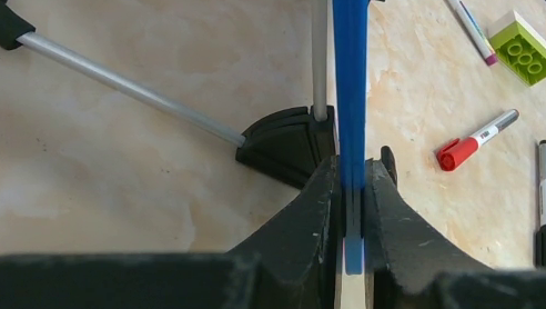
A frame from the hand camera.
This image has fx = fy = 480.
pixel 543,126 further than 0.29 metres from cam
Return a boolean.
True
